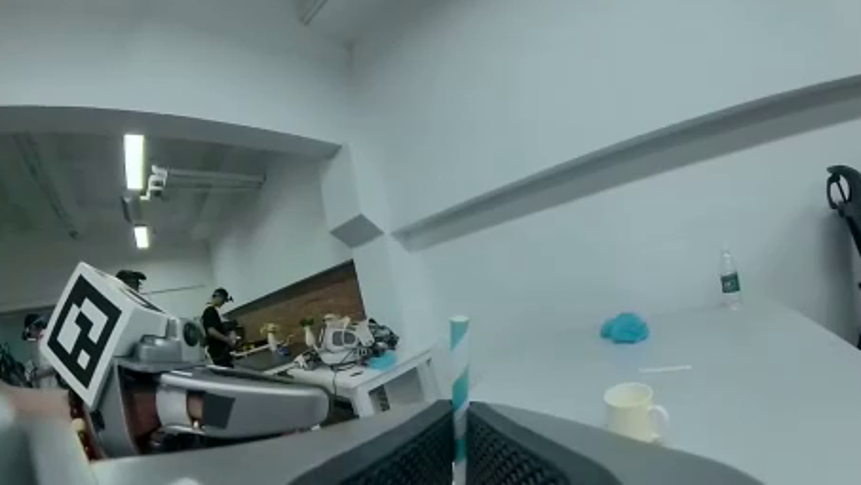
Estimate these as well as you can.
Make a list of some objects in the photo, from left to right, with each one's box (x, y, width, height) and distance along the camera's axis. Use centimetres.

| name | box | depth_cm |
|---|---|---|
| blue cloth | [601, 312, 47, 32] | 87.4 |
| white mug | [604, 382, 65, 61] | 37.8 |
| clear plastic bottle | [718, 247, 23, 63] | 78.4 |

